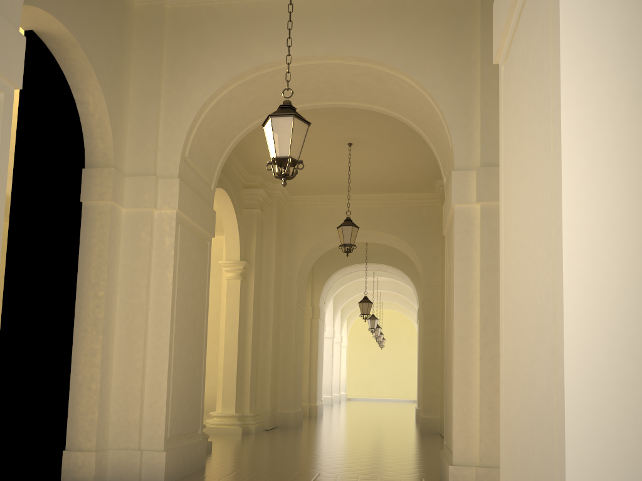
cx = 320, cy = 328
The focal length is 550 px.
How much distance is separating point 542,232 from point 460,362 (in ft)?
13.8

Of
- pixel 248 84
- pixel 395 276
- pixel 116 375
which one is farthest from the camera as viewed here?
pixel 395 276

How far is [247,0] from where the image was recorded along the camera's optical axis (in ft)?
24.3

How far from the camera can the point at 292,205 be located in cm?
1587

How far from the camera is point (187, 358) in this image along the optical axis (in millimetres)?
7748

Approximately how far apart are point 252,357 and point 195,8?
8.25 meters

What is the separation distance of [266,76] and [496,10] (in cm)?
459

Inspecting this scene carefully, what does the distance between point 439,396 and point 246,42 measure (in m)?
10.3

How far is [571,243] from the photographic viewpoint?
2180 mm

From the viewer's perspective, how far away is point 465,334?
6.60m

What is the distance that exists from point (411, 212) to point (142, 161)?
955 centimetres

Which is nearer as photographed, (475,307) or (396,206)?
(475,307)

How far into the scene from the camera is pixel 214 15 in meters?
7.48

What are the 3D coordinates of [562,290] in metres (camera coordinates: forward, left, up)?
(2.18, -0.96, 0.15)

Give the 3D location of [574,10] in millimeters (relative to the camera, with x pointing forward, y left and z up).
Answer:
(2266, -1047, 1312)

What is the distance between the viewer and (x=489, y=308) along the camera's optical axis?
6.49 meters

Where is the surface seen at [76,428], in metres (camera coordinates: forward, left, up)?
(6.77, 3.02, -1.23)

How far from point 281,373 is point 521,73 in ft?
42.6

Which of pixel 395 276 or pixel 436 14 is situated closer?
pixel 436 14

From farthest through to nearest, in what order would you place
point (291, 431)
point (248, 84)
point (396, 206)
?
1. point (396, 206)
2. point (291, 431)
3. point (248, 84)

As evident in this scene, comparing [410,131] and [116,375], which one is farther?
[410,131]

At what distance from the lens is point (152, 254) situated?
725 centimetres

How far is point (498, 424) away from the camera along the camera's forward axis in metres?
6.35
